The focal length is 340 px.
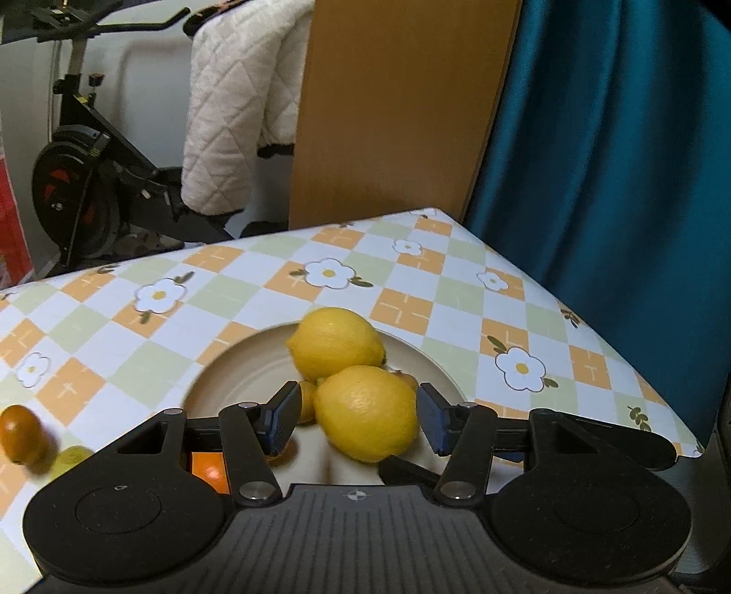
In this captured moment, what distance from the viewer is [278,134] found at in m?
0.64

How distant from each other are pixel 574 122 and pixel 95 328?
0.67 meters

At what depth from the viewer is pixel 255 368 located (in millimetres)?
240

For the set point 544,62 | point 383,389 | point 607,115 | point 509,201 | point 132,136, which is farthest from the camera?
point 132,136

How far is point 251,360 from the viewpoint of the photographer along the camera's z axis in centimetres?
24.0

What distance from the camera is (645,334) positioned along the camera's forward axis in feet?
1.14

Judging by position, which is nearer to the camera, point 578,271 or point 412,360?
point 412,360

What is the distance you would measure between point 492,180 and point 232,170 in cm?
50.2

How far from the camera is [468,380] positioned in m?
0.28

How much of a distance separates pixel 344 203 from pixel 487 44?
1.221 ft

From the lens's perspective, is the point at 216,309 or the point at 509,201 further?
the point at 509,201

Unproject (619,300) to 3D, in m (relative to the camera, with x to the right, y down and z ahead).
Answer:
(0.381, -0.012, 0.389)

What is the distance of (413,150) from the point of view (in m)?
0.51

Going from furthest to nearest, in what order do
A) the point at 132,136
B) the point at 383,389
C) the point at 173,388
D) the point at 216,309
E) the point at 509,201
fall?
the point at 132,136, the point at 509,201, the point at 216,309, the point at 173,388, the point at 383,389

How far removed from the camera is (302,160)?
52.3 cm

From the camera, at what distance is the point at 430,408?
0.407 ft

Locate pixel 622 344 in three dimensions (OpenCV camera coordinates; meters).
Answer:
(0.389, 0.051, 0.388)

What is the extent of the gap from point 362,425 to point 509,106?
522mm

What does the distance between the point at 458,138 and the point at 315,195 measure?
0.856ft

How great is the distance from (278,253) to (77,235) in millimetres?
1048

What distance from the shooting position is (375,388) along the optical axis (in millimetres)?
187

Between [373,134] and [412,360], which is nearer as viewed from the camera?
[412,360]

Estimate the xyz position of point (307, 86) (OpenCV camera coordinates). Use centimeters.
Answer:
(-7.6, -34.1, 44.0)
